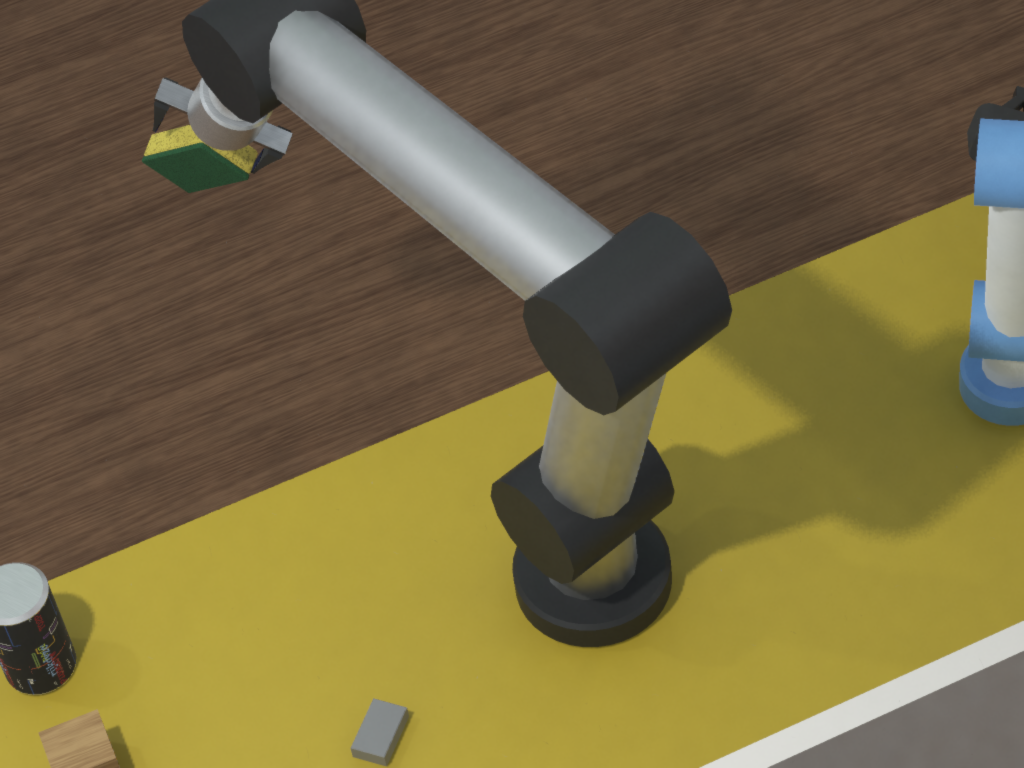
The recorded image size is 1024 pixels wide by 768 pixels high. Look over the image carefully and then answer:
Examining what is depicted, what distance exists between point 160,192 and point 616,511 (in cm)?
162.2

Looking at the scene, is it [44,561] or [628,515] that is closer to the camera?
[628,515]

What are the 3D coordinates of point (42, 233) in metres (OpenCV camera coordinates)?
(-0.639, -0.205, 3.856)

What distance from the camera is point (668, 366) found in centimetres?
214.6

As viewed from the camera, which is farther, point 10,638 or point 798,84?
point 798,84

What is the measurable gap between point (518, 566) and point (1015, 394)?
0.488m

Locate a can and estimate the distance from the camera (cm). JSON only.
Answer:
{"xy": [32, 632], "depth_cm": 247.3}

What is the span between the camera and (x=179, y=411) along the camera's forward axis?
3.642 meters

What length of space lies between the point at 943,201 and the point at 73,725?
168.2cm

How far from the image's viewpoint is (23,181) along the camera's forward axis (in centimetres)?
392.0

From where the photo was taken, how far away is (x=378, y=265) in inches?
148.18

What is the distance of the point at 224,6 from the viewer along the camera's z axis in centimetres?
239.7

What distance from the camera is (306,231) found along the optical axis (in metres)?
3.813

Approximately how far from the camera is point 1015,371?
8.514ft

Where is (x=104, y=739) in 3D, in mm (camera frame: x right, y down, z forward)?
(-352, 307, 2448)

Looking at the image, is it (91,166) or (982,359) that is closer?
(982,359)

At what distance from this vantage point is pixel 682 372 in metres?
2.707

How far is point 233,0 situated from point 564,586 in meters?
0.588
